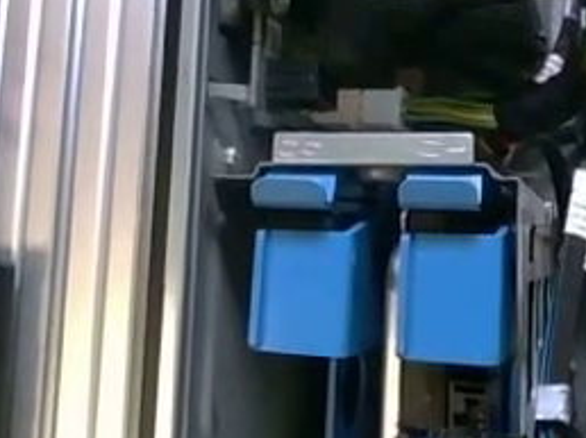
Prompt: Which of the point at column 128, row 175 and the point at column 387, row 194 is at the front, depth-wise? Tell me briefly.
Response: The point at column 387, row 194, it seems.

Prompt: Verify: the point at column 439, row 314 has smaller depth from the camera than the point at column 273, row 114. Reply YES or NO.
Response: YES

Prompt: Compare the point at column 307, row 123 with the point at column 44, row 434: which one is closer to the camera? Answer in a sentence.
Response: The point at column 307, row 123 is in front.

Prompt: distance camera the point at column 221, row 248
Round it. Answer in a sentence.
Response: The point at column 221, row 248 sits about 8 inches away.

